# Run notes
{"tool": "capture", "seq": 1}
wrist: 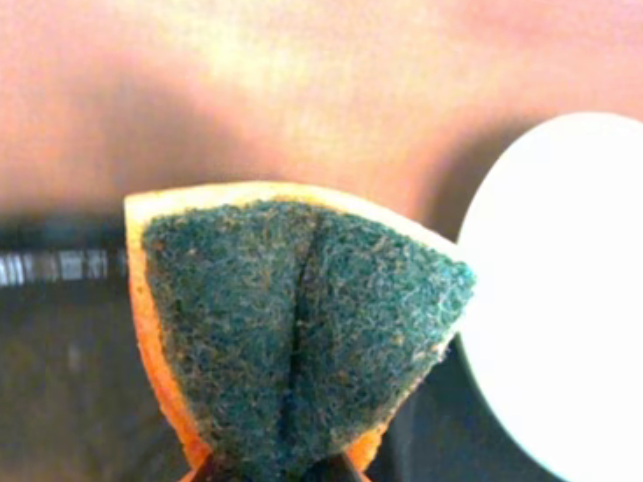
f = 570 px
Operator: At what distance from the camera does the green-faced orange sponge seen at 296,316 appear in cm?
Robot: roughly 8.6 cm
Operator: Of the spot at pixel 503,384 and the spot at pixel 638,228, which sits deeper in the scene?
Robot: the spot at pixel 638,228
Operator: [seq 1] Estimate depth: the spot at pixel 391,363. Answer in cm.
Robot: roughly 8.7 cm
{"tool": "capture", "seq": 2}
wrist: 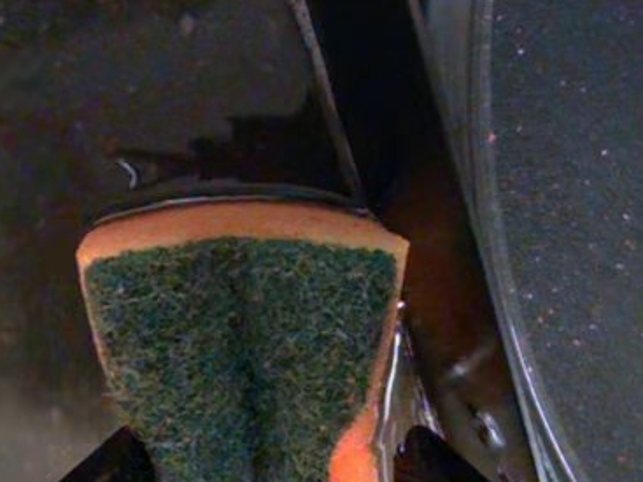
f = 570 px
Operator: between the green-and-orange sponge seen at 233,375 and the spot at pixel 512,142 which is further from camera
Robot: the spot at pixel 512,142
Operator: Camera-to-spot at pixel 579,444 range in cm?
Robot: roughly 11.9 cm
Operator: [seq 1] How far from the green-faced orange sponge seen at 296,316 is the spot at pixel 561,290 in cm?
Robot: roughly 26.2 cm
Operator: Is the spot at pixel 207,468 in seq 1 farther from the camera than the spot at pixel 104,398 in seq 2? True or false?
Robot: false
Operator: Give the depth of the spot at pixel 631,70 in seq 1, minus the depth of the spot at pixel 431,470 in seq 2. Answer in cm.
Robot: 34.6 cm
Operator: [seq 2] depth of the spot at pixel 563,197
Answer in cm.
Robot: roughly 11.3 cm
